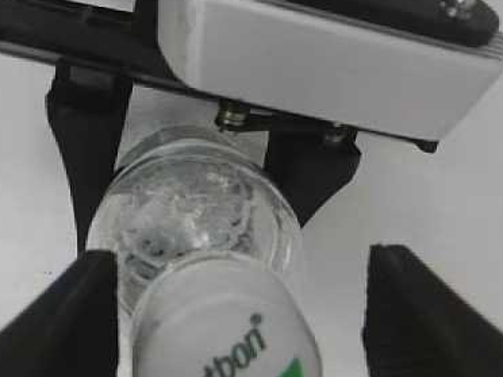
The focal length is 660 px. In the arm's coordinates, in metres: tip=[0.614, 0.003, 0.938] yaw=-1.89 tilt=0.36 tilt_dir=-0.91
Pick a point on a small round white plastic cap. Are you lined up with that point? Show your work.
Small round white plastic cap: pixel (227, 366)
Spot straight below the gripper: (246, 299)
Gap right in the image: about -0.006 m
Gap up in the image: about -0.008 m
Image right, in the arm's axes = (cos(yaw), sin(yaw)) = (cos(-1.89), sin(-1.89)) = (-0.314, -0.949)
Image up, in the arm's axes = (-sin(yaw), cos(yaw)) = (0.949, -0.314)
Move = gap right * image right + gap up * image up = -0.006 * (-0.314, -0.949) + (-0.008) * (0.949, -0.314) = (-0.006, 0.008) m
Goal = tip + move = (0.614, 0.003) + (-0.006, 0.008) = (0.608, 0.011) m
Length of the move = sqrt((-0.006)^2 + 0.008^2) = 0.010 m
Lined up (within 0.02 m)? 0.010 < 0.02, so yes
